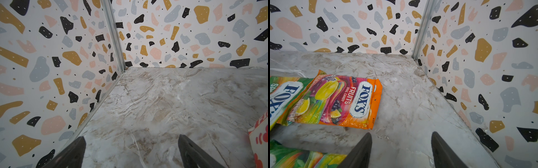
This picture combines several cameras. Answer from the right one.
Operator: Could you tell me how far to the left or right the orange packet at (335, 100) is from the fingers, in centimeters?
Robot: 13.4 cm left
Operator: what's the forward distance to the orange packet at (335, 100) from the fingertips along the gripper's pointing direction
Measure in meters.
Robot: 0.096 m
